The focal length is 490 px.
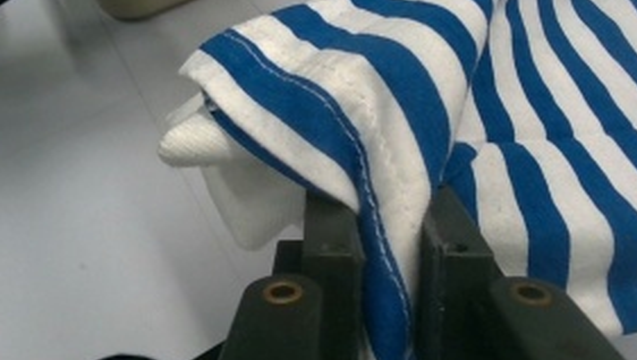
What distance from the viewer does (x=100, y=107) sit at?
0.952ft

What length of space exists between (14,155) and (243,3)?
0.17 metres

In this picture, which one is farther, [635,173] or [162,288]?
[162,288]

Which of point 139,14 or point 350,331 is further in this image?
point 139,14

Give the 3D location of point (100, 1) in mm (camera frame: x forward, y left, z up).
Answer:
(320, 140, 116)

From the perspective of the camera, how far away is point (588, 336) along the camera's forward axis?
6.0cm

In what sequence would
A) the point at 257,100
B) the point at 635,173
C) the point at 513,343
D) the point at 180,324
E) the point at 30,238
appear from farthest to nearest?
the point at 30,238, the point at 180,324, the point at 635,173, the point at 257,100, the point at 513,343

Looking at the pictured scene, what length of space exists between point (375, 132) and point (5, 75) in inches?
12.21

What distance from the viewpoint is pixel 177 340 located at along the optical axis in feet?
0.68

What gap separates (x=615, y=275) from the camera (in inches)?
4.61

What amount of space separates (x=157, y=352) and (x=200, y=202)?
73 millimetres

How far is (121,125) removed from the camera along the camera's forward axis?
280 mm

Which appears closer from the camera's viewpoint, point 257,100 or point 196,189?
point 257,100

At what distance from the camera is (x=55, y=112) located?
0.29m

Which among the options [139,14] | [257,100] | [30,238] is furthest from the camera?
[139,14]

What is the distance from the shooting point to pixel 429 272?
0.269ft

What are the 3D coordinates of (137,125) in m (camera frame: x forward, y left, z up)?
(0.279, 0.102, 0.031)

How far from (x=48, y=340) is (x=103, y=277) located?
3.3cm

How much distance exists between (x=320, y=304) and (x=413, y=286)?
0.085 feet

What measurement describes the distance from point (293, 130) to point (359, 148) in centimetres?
1.3

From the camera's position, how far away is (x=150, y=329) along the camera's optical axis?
211mm

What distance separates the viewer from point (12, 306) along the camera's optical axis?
224 mm

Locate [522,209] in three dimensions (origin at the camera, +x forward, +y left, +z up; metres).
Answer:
(0.116, -0.048, -0.007)
